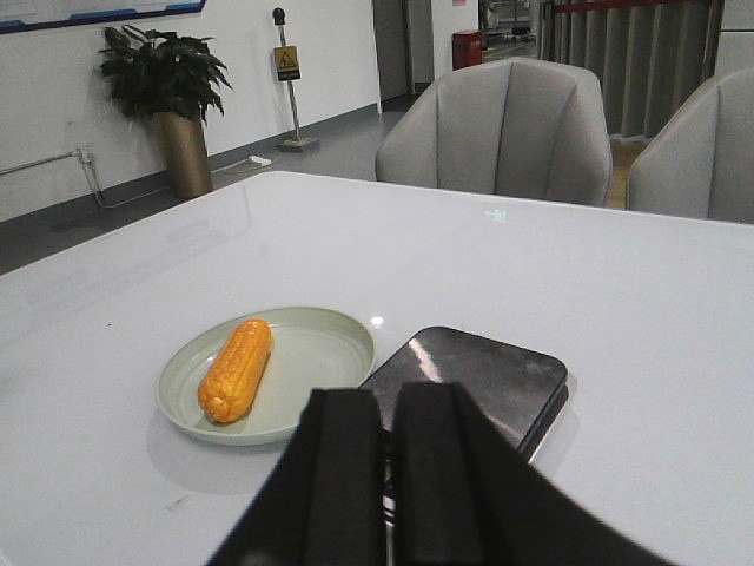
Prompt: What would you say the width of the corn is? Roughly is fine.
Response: 0.05 m

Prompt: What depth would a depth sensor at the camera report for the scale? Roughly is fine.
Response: 0.46 m

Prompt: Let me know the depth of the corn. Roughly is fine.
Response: 0.49 m

